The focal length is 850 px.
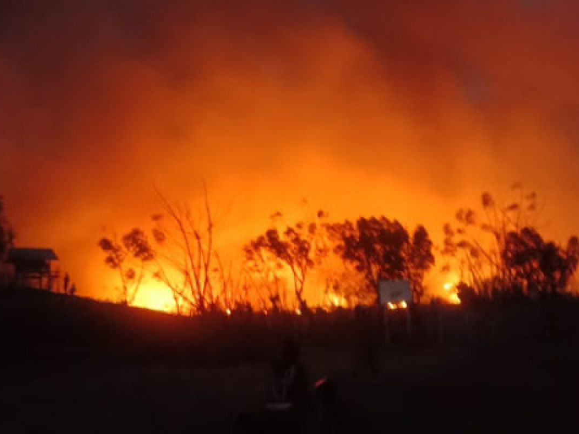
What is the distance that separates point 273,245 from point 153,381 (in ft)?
84.5

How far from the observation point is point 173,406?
16841 millimetres

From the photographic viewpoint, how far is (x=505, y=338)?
1291 inches

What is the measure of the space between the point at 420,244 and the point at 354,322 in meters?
17.6

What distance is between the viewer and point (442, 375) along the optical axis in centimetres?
2109

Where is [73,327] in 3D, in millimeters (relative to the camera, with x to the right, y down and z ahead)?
(-7286, 3744, 28837)

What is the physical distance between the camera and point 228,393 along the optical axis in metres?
18.4

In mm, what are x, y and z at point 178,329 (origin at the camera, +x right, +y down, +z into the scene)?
(-4133, 4185, 31742)

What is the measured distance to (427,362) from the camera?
24822 millimetres

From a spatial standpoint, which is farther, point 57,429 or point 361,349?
point 361,349

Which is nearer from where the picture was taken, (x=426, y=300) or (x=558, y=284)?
(x=558, y=284)

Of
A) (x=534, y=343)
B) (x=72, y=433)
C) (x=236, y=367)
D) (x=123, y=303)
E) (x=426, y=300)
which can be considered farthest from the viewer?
(x=426, y=300)

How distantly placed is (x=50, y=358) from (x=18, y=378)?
397 cm

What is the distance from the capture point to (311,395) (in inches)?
565

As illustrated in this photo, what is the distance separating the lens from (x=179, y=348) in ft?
91.8

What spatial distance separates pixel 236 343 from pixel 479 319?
1119 cm

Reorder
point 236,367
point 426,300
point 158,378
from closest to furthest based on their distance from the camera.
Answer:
point 158,378
point 236,367
point 426,300

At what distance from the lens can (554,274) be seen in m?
41.2

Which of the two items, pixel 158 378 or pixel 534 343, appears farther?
pixel 534 343

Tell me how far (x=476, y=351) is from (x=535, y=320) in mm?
9675

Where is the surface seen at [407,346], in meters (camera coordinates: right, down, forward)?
(4.21, 4.61, 30.38)

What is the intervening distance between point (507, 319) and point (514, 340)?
3792 mm

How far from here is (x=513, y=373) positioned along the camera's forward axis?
21.0 meters
